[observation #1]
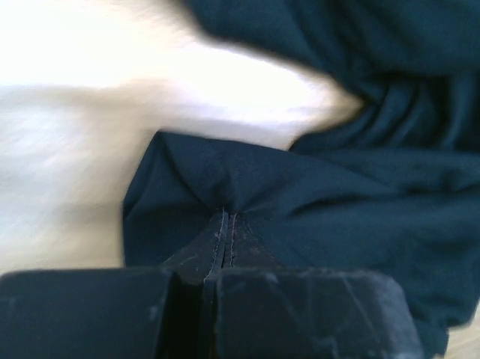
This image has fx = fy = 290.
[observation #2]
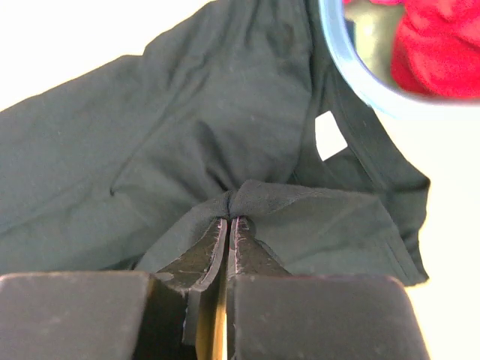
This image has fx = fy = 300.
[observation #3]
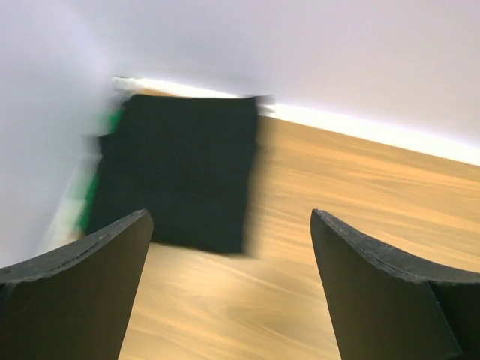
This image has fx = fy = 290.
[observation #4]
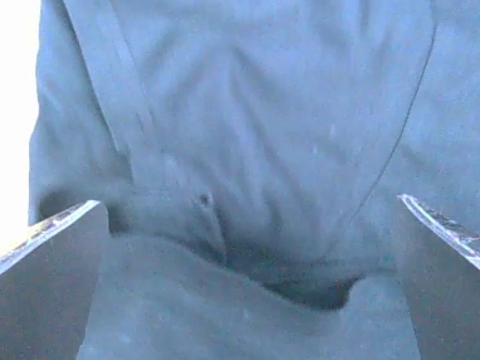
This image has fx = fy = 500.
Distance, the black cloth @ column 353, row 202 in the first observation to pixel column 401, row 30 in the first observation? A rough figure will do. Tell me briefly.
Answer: I'd say 96 mm.
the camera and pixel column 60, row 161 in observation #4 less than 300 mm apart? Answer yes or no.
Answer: yes
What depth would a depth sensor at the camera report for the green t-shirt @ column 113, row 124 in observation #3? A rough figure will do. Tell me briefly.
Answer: About 498 mm.
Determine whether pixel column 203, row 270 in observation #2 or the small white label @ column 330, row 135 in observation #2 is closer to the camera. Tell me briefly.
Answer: It's pixel column 203, row 270 in observation #2.
